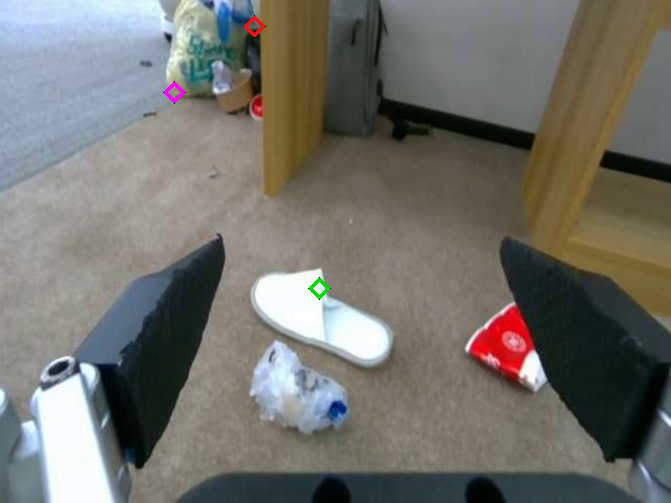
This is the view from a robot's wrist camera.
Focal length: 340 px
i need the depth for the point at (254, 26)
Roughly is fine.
The depth is 128 centimeters.
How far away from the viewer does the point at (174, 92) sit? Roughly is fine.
Maybe 131 centimeters.
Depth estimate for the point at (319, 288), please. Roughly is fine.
Around 61 centimeters.
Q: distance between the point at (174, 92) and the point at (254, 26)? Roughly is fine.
It comes to 37 centimeters.
